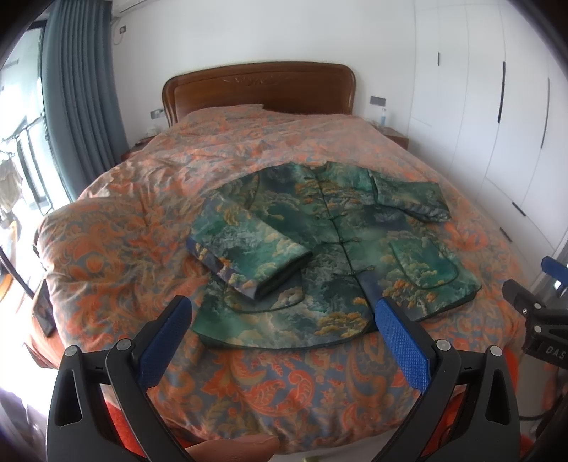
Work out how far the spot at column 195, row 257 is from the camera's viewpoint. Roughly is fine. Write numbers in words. four hundred sixty-six millimetres
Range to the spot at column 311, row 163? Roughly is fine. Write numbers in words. eight hundred seventeen millimetres
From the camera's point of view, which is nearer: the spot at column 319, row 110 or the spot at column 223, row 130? the spot at column 223, row 130
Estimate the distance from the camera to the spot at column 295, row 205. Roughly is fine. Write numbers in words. five hundred eighty-eight millimetres
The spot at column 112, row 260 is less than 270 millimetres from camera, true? no
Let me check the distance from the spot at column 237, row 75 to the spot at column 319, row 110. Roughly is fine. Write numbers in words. eight hundred fifty-one millimetres
